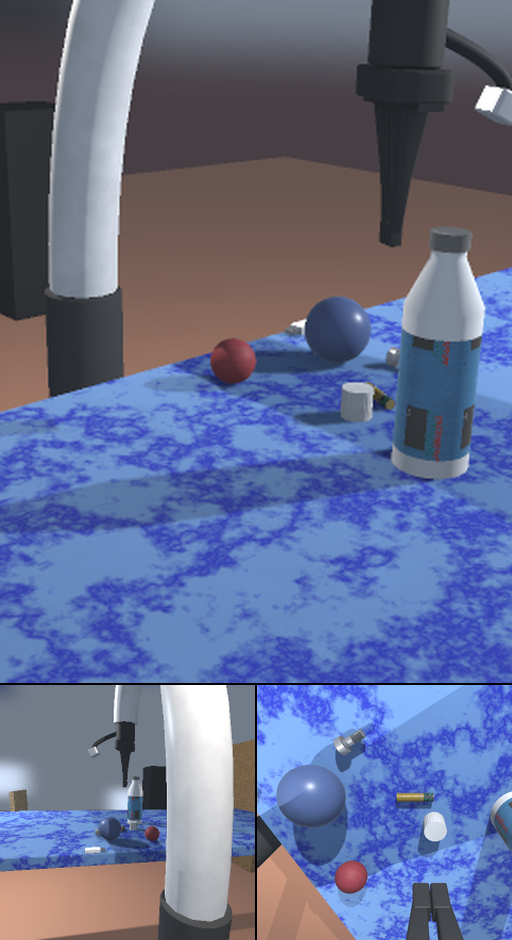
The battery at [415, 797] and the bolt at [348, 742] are 9.4 cm apart.
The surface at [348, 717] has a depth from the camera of 23.7 cm.
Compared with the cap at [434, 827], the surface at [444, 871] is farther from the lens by 5.8 cm.
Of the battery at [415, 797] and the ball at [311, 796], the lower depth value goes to the ball.
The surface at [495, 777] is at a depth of 24.0 cm.
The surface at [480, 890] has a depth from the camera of 31.4 cm.
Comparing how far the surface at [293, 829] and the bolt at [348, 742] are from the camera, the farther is the surface at [293, 829].
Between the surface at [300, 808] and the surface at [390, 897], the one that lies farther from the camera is the surface at [390, 897].
